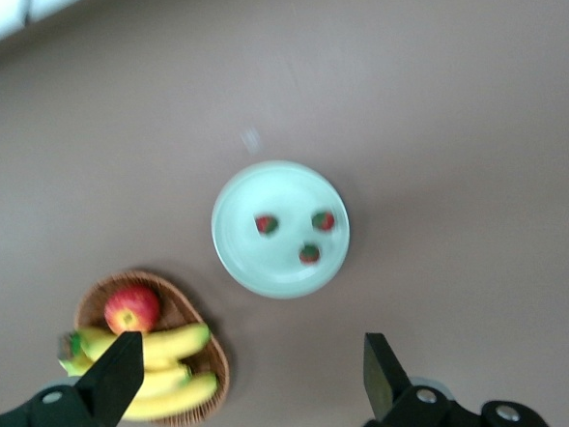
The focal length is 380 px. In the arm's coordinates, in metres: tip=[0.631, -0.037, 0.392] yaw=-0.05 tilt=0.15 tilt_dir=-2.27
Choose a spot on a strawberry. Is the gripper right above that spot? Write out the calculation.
Strawberry: pixel (324, 219)
Spot straight below the gripper: (295, 186)
Gap right in the picture ≈ 0.041 m
Gap up in the picture ≈ -0.044 m
Picture right, in the arm's axes = (cos(yaw), sin(yaw)) = (cos(-0.05), sin(-0.05)) = (0.999, -0.050)
Picture up, in the arm's axes = (-sin(yaw), cos(yaw)) = (0.050, 0.999)
Move = gap right · picture right + gap up · picture up = 0.041 · (0.999, -0.050) + (-0.044) · (0.050, 0.999) = (0.039, -0.046) m
Goal = tip + move = (0.631, -0.037) + (0.039, -0.046) = (0.670, -0.083) m
Distance to move = √(0.039² + (-0.046)²) = 0.060 m
Lined up (within 0.02 m)? 0.060 ≥ 0.02, so no
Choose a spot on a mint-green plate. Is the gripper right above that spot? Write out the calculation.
Mint-green plate: pixel (287, 190)
Spot straight below the gripper: (295, 186)
Gap right in the picture ≈ -0.013 m
Gap up in the picture ≈ -0.006 m
Picture right, in the arm's axes = (cos(yaw), sin(yaw)) = (cos(-0.05), sin(-0.05)) = (0.999, -0.050)
Picture up, in the arm's axes = (-sin(yaw), cos(yaw)) = (0.050, 0.999)
Move = gap right · picture right + gap up · picture up = -0.013 · (0.999, -0.050) + (-0.006) · (0.050, 0.999) = (-0.013, -0.005) m
Goal = tip + move = (0.631, -0.037) + (-0.013, -0.005) = (0.618, -0.042) m
Distance to move = √((-0.013)² + (-0.005)²) = 0.014 m
Lined up (within 0.02 m)? 0.014 < 0.02, so yes
